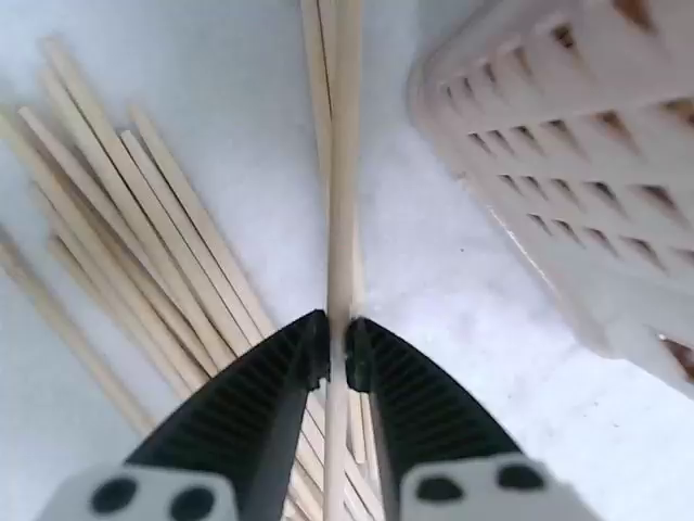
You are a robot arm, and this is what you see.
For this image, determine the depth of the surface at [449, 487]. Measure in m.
approx. 0.075m
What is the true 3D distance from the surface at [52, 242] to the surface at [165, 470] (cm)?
approx. 11.6cm
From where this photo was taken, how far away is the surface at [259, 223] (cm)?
approx. 16.8cm
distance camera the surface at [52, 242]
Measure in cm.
approx. 16.3cm
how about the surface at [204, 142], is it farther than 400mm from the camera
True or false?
false
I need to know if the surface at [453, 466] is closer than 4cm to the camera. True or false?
false
